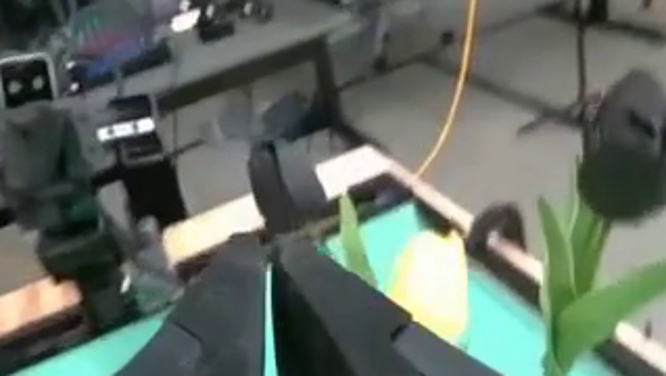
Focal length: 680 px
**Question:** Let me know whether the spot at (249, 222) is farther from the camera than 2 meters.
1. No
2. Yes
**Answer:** 1

